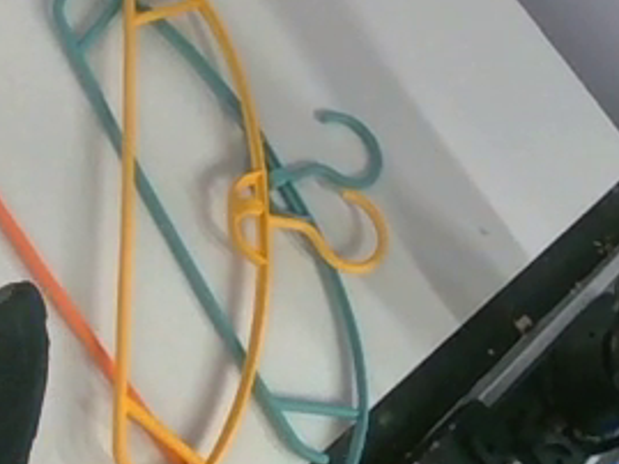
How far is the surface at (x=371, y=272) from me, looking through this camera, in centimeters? 65.6cm.
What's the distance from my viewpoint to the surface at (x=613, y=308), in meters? The camera is 0.632m from the surface at (x=613, y=308).
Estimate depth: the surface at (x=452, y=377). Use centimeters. 66.1cm or so.
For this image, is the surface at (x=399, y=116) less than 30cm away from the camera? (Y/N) N
